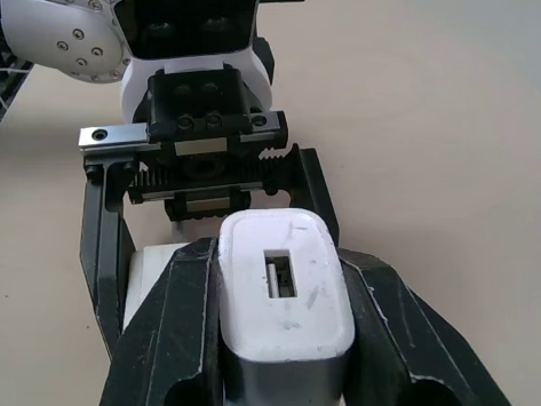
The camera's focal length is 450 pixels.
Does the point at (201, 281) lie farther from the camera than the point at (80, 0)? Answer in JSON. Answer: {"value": false}
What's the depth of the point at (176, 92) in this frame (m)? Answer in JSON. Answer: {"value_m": 0.166}
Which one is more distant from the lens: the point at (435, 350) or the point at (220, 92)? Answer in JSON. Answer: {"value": "point at (220, 92)"}
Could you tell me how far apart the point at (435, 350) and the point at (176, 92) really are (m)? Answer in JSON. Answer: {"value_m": 0.132}
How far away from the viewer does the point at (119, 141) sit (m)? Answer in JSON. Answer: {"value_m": 0.160}
